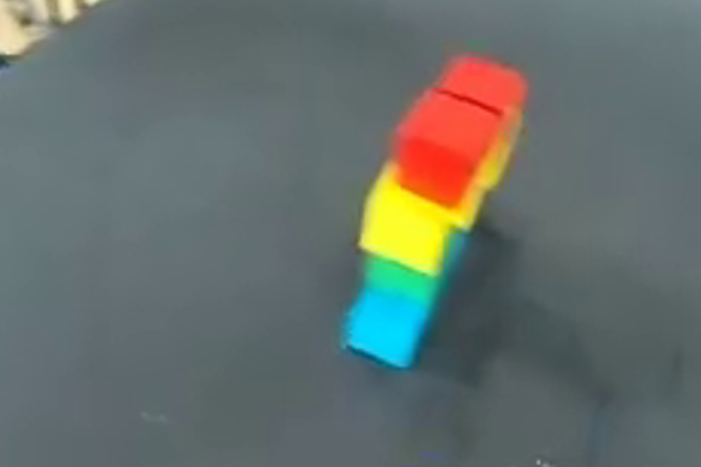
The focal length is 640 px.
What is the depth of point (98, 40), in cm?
43.4
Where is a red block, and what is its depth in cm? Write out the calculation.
Location: (447, 131)
Opposite edges: (417, 194), (463, 101)
Size in the image = √((463 - 417)² + (194 - 101)²) = 104 px
Real size ≈ 3.9 cm
Depth = focal length × real size / size in the image = 640 × 3.9 / 104 = 24.0 cm
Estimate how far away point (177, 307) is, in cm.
30.6
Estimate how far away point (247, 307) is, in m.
0.31
